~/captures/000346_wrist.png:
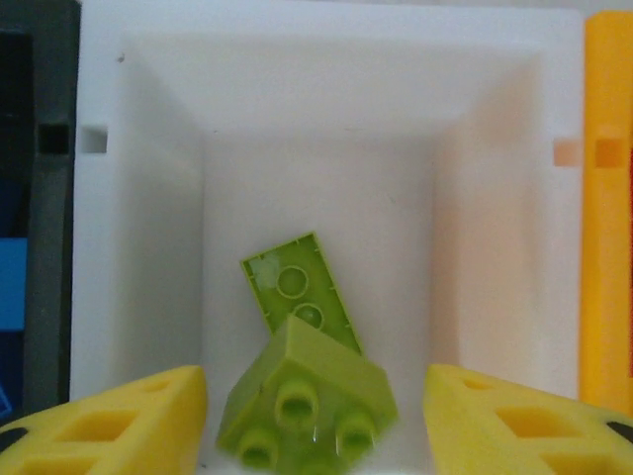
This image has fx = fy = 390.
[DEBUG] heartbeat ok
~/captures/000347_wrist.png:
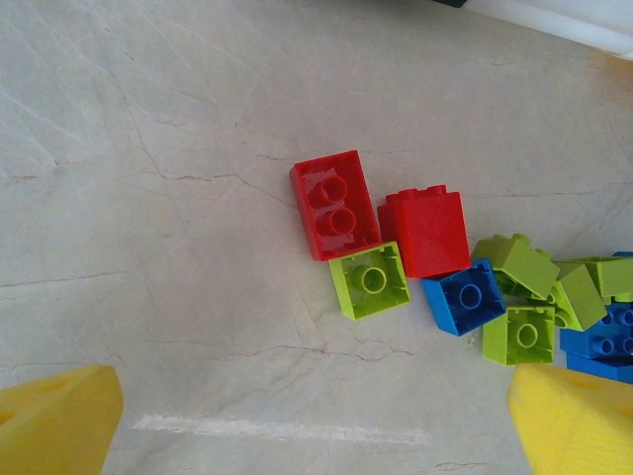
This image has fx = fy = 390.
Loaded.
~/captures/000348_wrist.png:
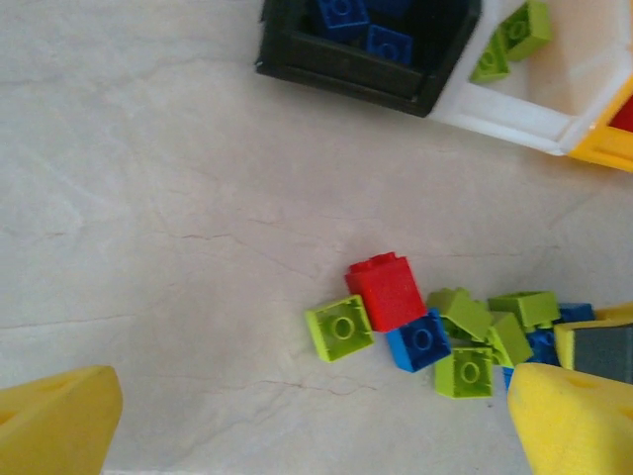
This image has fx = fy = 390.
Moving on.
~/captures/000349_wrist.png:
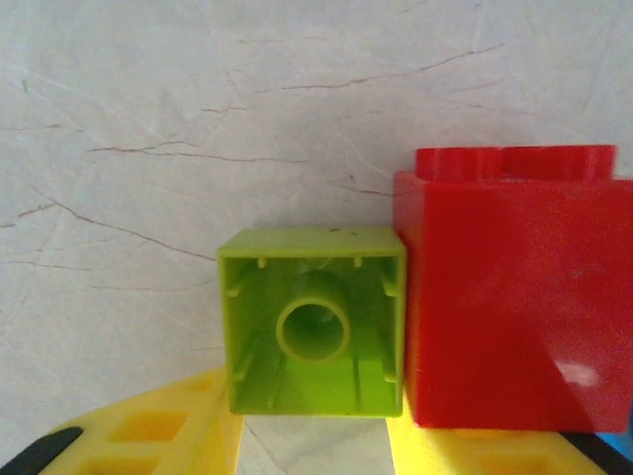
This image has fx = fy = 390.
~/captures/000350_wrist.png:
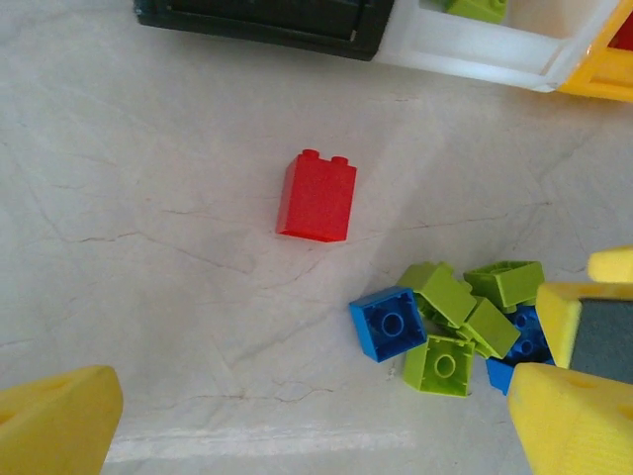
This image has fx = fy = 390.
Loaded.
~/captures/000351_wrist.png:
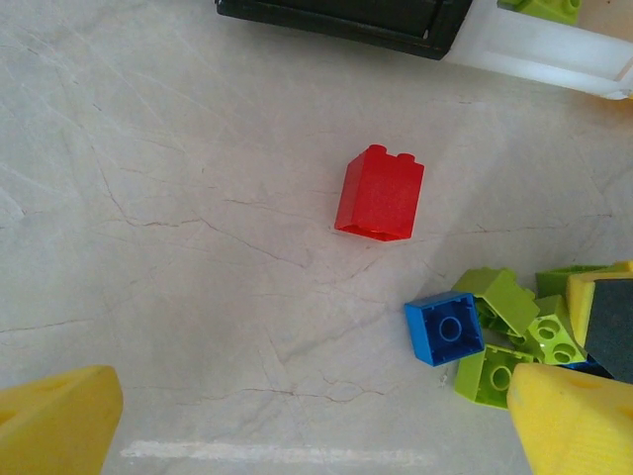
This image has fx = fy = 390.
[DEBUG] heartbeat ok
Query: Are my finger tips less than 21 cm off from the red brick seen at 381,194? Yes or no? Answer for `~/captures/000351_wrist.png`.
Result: Yes
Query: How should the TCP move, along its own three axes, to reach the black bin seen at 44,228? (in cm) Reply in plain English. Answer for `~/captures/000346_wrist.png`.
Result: About 6.3 cm left, 3.5 cm up and 1.4 cm forward.
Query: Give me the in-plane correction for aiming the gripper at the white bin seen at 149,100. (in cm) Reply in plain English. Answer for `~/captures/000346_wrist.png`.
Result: Adjust 4.5 cm left and 6.0 cm up.
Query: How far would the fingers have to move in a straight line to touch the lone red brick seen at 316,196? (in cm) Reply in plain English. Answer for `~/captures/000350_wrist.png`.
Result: It measures 11.5 cm.
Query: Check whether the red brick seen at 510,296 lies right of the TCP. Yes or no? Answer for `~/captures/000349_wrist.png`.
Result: Yes
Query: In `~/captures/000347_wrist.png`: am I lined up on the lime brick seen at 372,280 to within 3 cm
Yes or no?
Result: No
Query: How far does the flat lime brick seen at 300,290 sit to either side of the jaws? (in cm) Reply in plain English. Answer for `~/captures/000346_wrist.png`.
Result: 0.5 cm left or so.
